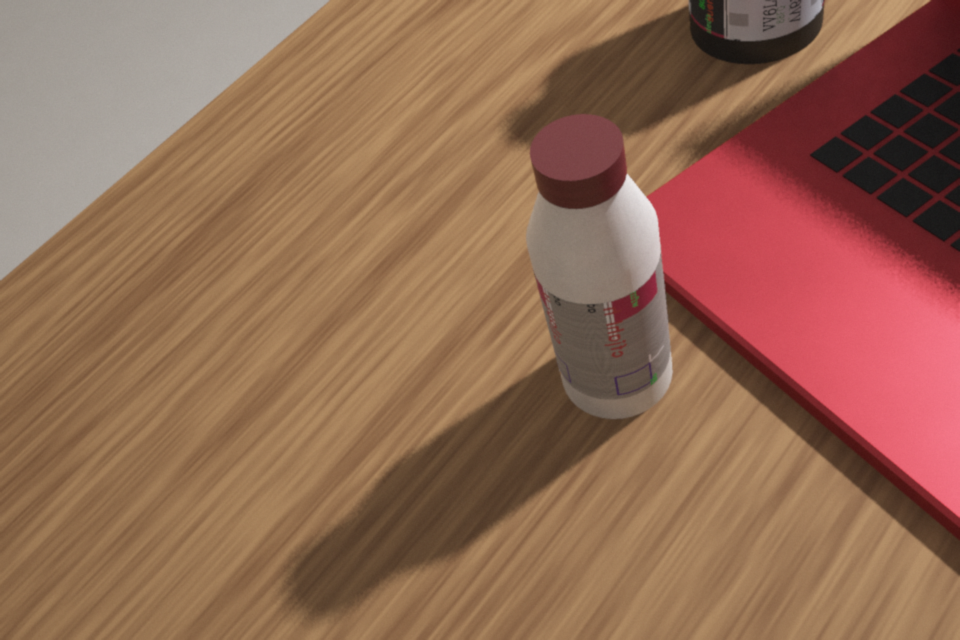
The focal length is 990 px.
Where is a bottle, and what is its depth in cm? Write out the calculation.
Pixel: (598, 269)
Edge pixels: (534, 273), (661, 259)
Apparent span = sqrt((661 - 534)^2 + (273 - 259)^2) = 128 px
Real span ≈ 4.4 cm
Depth = focal length * real span / apparent span = 990 * 4.4 / 128 = 34.0 cm
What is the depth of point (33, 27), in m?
2.197
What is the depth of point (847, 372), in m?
0.379
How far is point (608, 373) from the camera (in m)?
0.376
